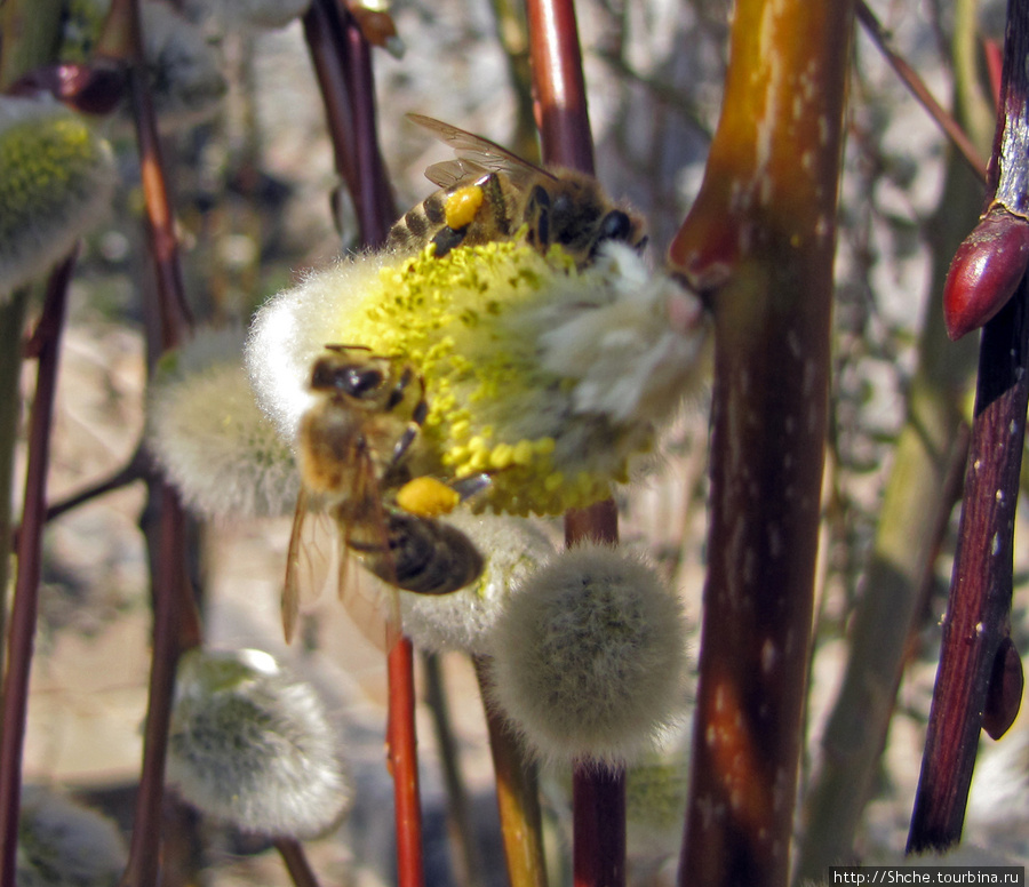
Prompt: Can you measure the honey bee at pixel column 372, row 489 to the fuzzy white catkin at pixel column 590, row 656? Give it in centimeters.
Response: That's roughly 1.5 cm.

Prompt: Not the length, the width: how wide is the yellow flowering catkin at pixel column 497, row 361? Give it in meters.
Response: Best guess: 0.011 m.

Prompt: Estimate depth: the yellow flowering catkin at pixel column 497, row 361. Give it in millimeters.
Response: Close to 61 mm.

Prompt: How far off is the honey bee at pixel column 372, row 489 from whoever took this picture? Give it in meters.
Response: 0.074 m, roughly.

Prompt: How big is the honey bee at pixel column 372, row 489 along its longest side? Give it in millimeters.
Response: About 15 mm.

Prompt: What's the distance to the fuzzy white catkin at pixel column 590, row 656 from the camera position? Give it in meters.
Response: Depth: 0.067 m.

